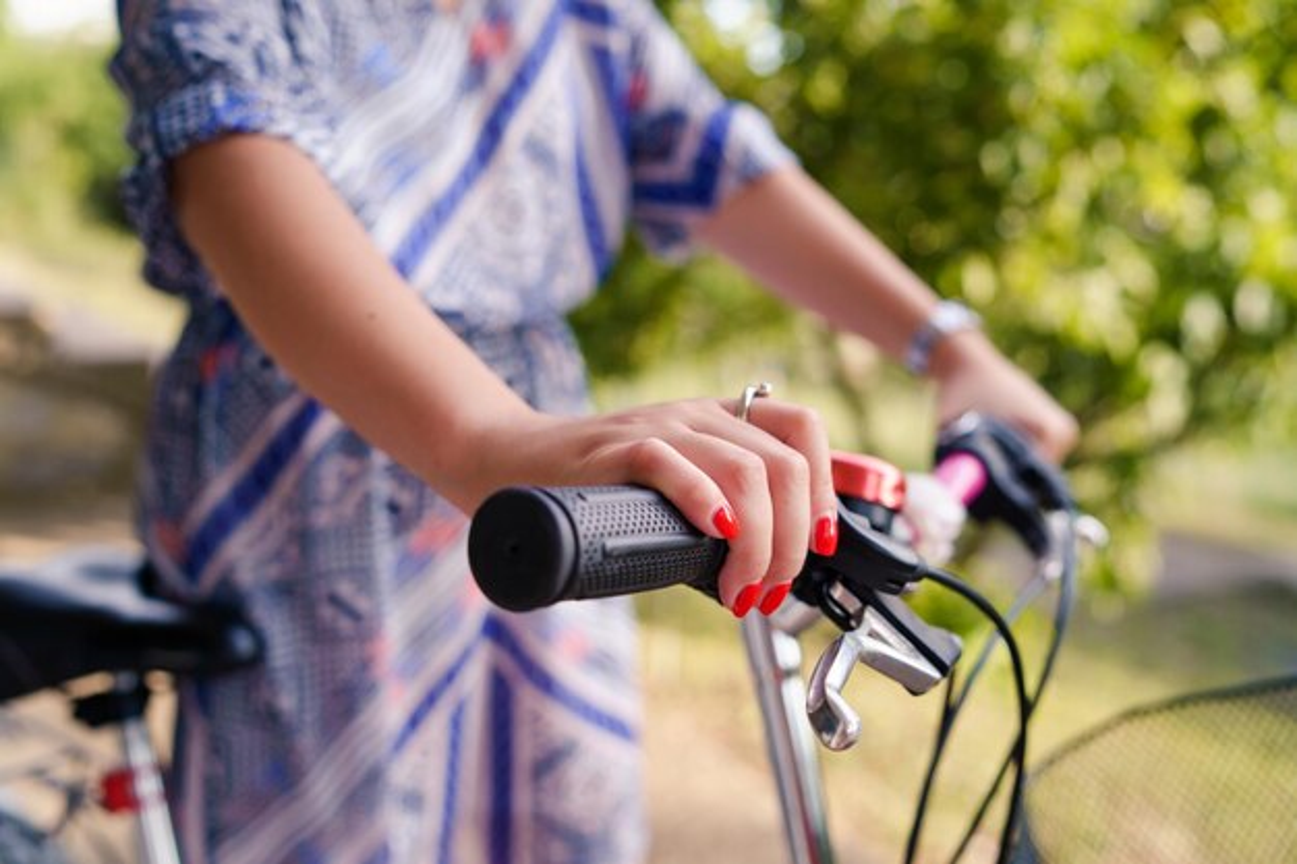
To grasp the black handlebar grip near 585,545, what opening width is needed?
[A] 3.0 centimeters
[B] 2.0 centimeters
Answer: [A] 3.0 centimeters
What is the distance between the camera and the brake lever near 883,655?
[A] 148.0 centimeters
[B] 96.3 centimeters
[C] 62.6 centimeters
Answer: [C] 62.6 centimeters
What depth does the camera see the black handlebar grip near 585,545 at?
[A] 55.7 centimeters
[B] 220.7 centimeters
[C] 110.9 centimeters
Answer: [A] 55.7 centimeters
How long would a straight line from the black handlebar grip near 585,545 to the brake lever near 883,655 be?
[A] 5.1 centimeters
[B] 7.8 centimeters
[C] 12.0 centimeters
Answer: [C] 12.0 centimeters
